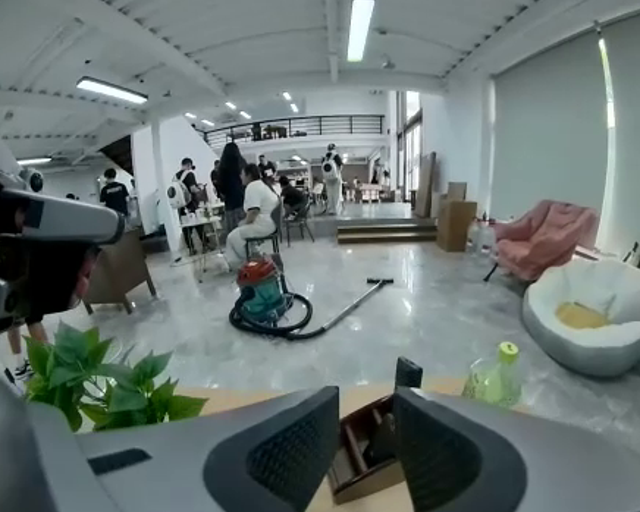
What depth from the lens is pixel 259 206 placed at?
7.661 ft

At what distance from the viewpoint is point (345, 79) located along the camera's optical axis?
3137mm

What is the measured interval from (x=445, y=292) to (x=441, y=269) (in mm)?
574

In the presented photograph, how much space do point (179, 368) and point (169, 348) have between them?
28.7 cm

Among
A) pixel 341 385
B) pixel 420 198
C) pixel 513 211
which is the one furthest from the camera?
pixel 420 198

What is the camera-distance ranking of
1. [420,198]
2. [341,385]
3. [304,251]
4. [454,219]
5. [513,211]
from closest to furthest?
1. [341,385]
2. [513,211]
3. [454,219]
4. [304,251]
5. [420,198]

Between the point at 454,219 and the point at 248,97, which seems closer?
the point at 454,219

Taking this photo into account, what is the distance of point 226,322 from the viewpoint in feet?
5.397

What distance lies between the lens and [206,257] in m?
3.528

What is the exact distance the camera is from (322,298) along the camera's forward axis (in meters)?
1.854

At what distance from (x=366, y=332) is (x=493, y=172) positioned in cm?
282.5

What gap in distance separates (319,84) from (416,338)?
12.904 ft

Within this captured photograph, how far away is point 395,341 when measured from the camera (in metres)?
1.217

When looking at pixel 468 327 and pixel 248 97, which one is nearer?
pixel 468 327

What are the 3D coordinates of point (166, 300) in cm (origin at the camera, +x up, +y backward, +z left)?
(-42.4, -213.3, 162.3)

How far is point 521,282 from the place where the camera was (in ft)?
5.407

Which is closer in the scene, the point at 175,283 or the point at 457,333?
the point at 457,333

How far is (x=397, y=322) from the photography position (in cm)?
139.7

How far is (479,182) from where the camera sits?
2521 millimetres

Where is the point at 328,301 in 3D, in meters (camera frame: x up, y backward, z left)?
(-0.371, -1.782, -0.061)

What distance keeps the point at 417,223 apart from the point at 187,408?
3950 mm

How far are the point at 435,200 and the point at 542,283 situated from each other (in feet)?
9.917

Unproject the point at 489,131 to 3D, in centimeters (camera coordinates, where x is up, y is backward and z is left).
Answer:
(178.8, -228.2, -221.1)
